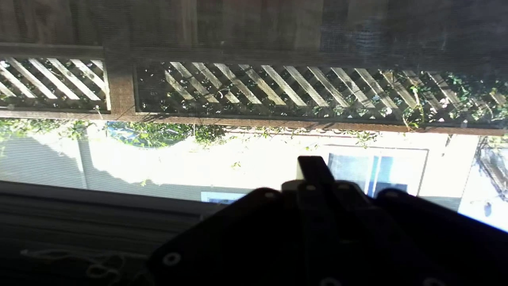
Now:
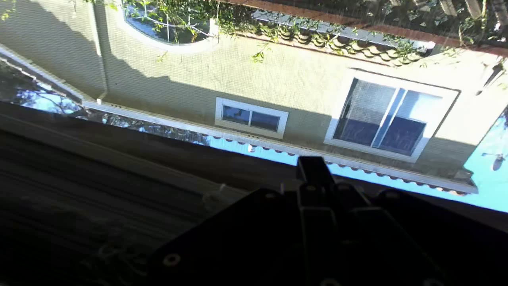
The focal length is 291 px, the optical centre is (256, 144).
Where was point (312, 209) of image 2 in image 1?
on the gripper
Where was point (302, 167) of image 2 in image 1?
on the gripper
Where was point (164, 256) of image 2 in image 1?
on the gripper
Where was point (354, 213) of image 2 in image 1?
on the gripper
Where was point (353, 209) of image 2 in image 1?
on the gripper
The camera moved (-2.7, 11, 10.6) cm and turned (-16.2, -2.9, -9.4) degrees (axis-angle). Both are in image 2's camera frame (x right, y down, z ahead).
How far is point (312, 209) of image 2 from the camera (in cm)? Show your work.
Match in image 1: it moves with the camera, so can't triangulate
Estimated depth: about 10.4 cm
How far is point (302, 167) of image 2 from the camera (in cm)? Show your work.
Match in image 1: it moves with the camera, so can't triangulate
Estimated depth: about 15.3 cm
